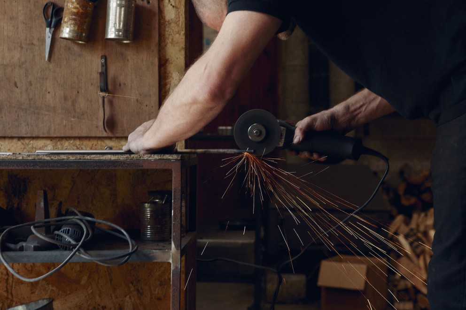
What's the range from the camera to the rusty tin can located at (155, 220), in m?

1.78

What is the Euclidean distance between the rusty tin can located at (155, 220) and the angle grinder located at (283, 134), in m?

0.42

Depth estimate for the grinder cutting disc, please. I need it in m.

1.67

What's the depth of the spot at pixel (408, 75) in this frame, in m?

1.44

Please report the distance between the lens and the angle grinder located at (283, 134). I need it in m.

1.73

